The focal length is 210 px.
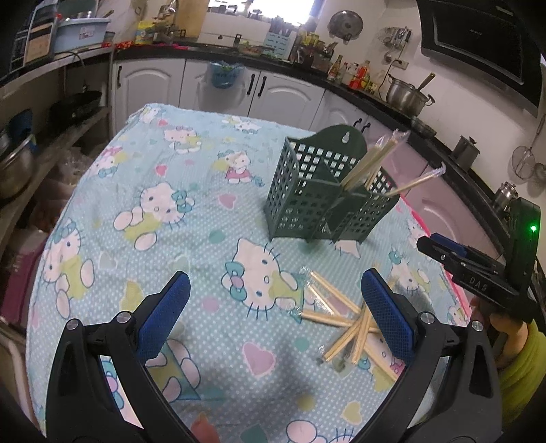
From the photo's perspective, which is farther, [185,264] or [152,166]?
[152,166]

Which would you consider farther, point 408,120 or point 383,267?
point 408,120

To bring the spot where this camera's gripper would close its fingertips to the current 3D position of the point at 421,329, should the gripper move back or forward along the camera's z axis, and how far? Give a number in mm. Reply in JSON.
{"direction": "back", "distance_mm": 71}

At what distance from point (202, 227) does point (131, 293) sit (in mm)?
128

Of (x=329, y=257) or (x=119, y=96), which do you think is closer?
(x=329, y=257)

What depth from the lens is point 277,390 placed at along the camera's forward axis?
0.151 meters

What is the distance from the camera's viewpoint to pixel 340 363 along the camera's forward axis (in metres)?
0.186

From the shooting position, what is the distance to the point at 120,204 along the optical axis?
0.246 metres

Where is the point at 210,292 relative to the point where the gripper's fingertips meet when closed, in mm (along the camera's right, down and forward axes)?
(-67, 47, 79)

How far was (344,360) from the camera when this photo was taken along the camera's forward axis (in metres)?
0.189

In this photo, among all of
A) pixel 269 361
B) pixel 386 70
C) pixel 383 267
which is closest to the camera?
pixel 269 361

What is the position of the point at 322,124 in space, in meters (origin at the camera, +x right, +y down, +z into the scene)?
(0.303, -0.558, 1.157)

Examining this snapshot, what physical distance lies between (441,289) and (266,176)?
0.444 metres

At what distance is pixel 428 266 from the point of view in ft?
1.181

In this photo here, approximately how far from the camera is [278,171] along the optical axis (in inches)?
10.97

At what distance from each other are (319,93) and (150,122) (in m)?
1.035

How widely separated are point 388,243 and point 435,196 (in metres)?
0.361

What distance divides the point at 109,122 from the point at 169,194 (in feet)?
3.591

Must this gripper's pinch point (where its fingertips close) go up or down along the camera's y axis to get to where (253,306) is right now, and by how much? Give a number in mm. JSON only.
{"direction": "down", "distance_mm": 62}

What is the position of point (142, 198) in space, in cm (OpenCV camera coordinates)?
(-19.2, -2.8, 26.7)

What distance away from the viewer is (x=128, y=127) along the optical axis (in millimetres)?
390

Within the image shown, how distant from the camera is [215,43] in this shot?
111.6 cm

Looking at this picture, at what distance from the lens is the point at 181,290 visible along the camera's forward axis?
0.100 m

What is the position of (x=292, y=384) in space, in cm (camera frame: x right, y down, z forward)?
(2.0, 16.6, 16.0)

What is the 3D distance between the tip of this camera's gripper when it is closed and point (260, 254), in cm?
13.9

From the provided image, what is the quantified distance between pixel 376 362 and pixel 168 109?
0.714 m

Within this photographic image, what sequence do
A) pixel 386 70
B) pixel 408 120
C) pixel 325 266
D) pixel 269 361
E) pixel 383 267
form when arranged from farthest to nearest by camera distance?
pixel 386 70 > pixel 408 120 > pixel 383 267 > pixel 325 266 > pixel 269 361
